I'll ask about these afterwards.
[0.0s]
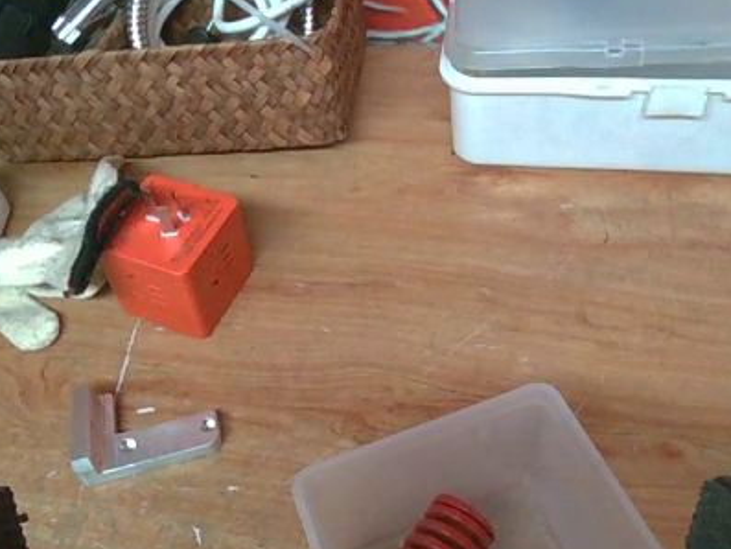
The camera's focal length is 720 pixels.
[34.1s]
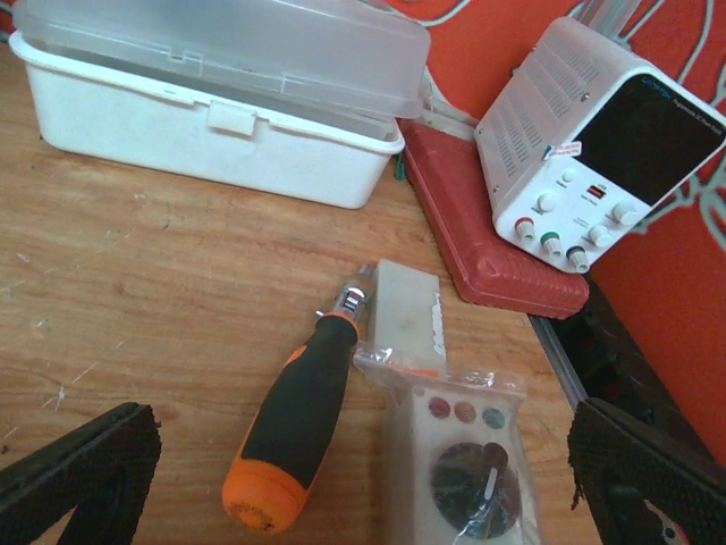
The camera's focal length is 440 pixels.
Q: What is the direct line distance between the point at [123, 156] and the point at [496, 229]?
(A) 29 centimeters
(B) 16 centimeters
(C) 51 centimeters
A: A
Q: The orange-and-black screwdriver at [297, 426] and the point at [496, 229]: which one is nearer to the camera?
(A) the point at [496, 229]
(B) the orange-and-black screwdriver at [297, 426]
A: B
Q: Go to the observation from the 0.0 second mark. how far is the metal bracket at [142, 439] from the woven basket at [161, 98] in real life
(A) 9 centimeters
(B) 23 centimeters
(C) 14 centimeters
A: B
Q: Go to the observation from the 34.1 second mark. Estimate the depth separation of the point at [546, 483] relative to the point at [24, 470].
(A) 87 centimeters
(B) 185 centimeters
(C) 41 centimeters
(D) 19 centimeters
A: D
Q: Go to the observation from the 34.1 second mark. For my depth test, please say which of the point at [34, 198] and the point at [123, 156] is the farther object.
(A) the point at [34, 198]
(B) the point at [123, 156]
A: B
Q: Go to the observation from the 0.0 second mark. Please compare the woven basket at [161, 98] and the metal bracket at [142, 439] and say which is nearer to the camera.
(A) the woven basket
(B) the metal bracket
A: B
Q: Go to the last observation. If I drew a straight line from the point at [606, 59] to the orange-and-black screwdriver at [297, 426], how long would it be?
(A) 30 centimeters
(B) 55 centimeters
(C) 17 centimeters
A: A
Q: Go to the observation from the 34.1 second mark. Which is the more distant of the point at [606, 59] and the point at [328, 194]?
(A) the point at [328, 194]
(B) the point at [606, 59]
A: A
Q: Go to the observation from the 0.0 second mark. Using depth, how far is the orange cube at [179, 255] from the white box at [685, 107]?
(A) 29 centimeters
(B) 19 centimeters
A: A
